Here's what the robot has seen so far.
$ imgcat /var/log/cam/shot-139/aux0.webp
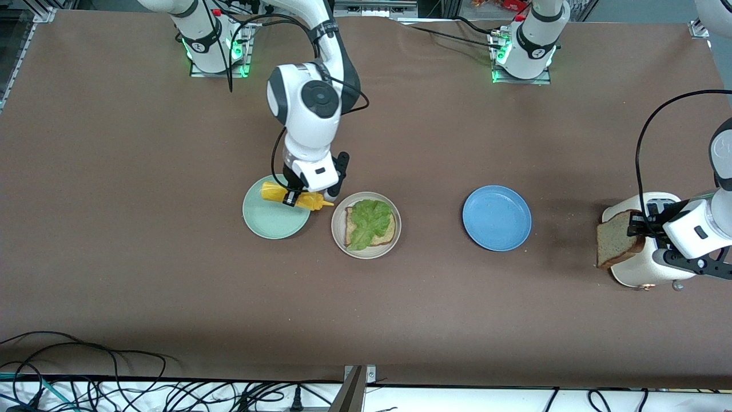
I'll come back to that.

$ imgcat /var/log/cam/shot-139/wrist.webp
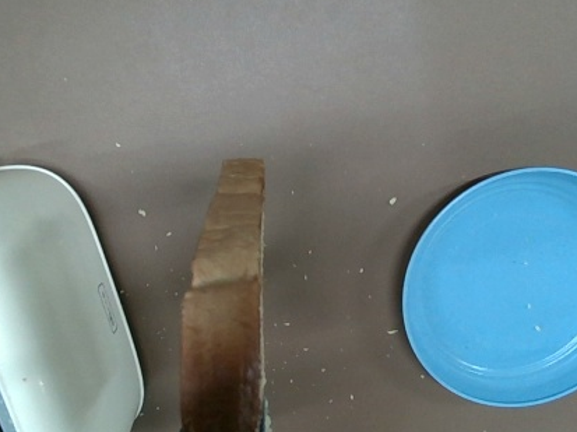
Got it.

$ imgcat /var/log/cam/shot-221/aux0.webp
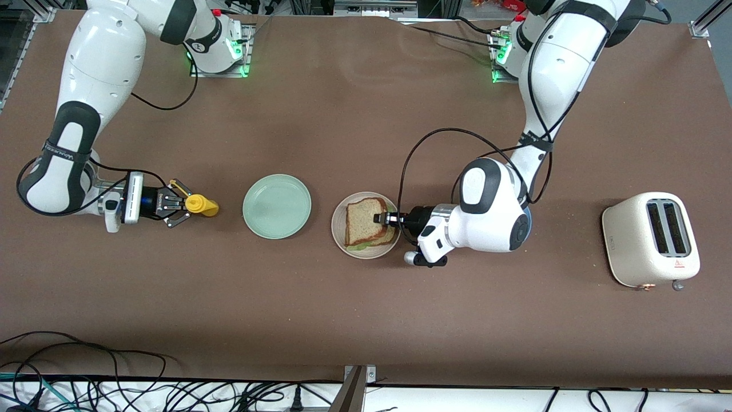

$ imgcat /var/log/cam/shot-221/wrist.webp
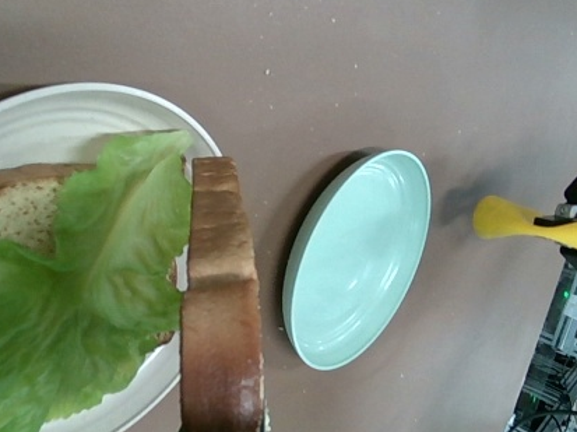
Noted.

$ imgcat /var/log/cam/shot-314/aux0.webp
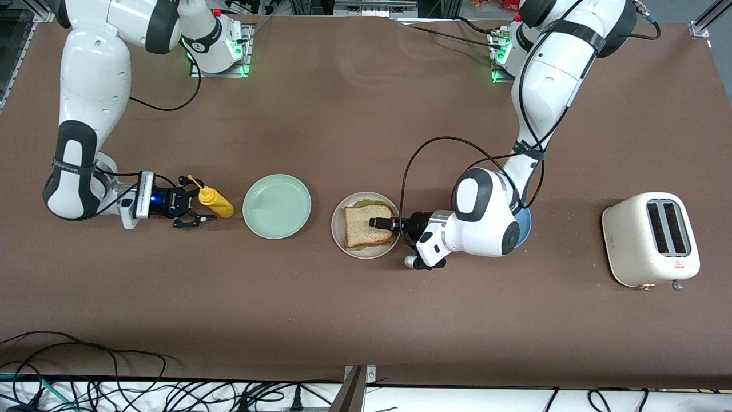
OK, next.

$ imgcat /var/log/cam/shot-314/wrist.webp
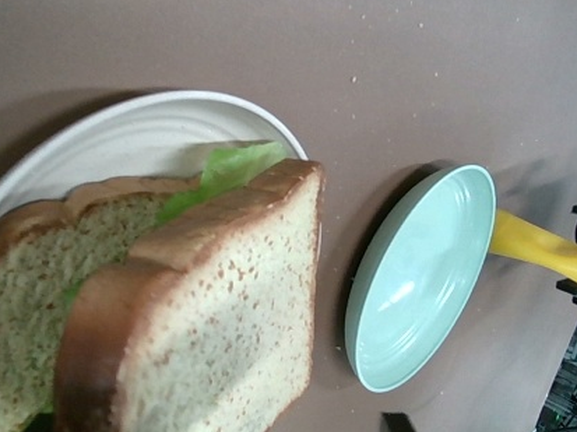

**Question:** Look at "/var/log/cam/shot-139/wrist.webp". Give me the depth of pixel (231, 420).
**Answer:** 0.122 meters.

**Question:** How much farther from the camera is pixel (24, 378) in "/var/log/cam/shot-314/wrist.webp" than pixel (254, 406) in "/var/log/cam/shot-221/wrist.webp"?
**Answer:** 0.073 meters.

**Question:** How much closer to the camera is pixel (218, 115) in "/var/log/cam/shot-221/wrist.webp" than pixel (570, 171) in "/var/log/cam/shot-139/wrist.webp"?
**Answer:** 0.091 meters.

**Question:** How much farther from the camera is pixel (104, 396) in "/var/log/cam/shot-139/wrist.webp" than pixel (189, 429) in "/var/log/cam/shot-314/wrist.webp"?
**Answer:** 0.186 meters.

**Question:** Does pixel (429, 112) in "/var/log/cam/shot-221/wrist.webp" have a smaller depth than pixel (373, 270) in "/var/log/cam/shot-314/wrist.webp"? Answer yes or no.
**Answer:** No.

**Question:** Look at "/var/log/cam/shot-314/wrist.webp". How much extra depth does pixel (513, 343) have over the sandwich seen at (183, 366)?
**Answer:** 0.743 meters.

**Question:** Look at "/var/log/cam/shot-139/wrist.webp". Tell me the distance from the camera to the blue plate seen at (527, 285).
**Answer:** 0.452 meters.

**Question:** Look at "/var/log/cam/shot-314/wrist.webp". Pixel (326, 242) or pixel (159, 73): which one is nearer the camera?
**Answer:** Pixel (159, 73).

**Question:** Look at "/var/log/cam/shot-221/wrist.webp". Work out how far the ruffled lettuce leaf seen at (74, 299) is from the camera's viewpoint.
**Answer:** 0.239 meters.

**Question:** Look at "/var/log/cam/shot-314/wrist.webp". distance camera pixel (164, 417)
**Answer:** 0.142 meters.

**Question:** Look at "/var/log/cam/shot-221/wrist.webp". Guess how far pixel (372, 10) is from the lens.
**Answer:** 0.411 meters.

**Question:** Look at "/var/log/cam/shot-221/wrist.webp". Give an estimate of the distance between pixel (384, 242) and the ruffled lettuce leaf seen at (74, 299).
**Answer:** 0.347 meters.

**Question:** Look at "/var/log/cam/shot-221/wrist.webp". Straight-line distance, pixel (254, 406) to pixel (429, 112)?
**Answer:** 0.459 meters.

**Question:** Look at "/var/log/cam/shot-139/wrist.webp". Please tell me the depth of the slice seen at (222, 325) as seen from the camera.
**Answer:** 0.127 meters.

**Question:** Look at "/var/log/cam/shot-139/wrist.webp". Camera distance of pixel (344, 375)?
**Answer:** 0.463 meters.

